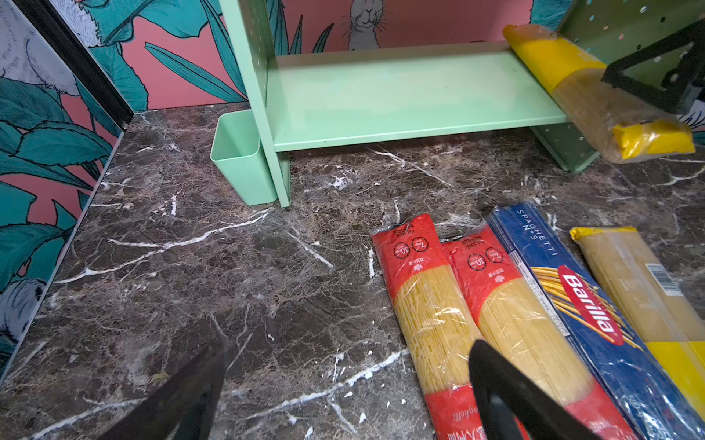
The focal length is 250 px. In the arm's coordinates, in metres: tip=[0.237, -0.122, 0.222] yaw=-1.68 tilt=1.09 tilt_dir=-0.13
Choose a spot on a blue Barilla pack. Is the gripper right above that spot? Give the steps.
Blue Barilla pack: at (635, 382)
Going straight down, the gripper lands at: (338, 386)
Gap right in the picture ≈ 0.283 m
Gap up in the picture ≈ -0.003 m
Picture right, in the arm's axes = (cos(yaw), sin(yaw)) = (cos(-1.68), sin(-1.68)) = (-0.109, -0.994)
Picture up, in the arm's axes = (-sin(yaw), cos(yaw)) = (0.994, -0.109)
Move = gap right × picture right + gap up × picture up = 0.283 × (-0.109, -0.994) + (-0.003) × (0.994, -0.109) = (-0.034, -0.281) m
Goal = tip + move = (0.237, -0.122) + (-0.034, -0.281) = (0.203, -0.403) m
Length of the move = √((-0.034)² + (-0.281)²) = 0.283 m
Lined up (within 0.02 m)? 0.283 ≥ 0.02, so no
